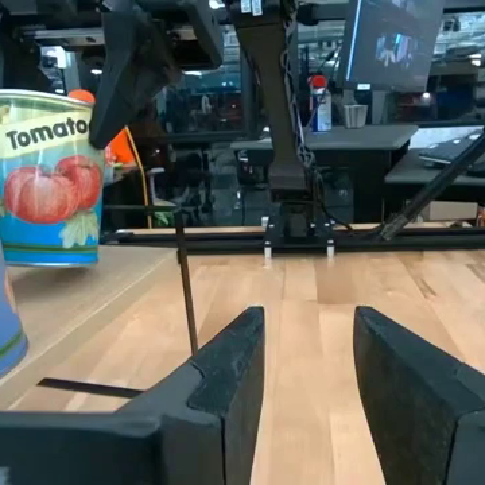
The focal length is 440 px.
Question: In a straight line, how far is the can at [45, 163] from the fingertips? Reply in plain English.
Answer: From the end effector fingertips to the can at [45, 163] it is 204 mm.

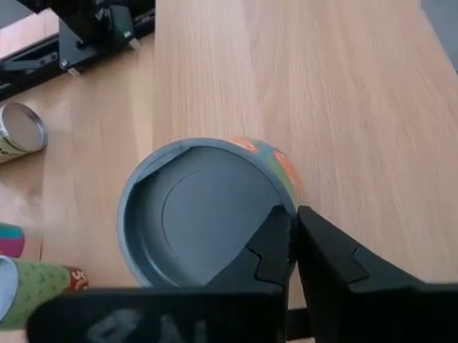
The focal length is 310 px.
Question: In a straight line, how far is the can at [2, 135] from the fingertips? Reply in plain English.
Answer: From the end effector fingertips to the can at [2, 135] it is 437 mm.

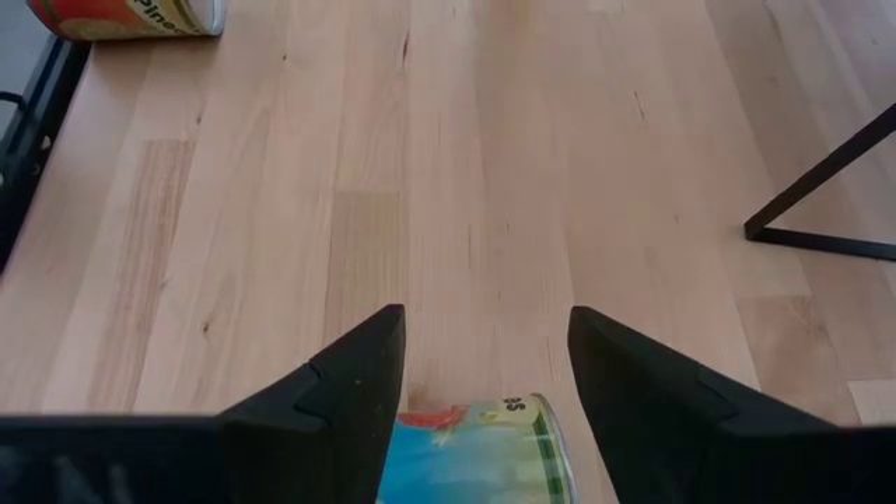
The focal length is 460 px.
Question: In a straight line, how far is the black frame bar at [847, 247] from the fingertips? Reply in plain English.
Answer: From the end effector fingertips to the black frame bar at [847, 247] it is 288 mm.

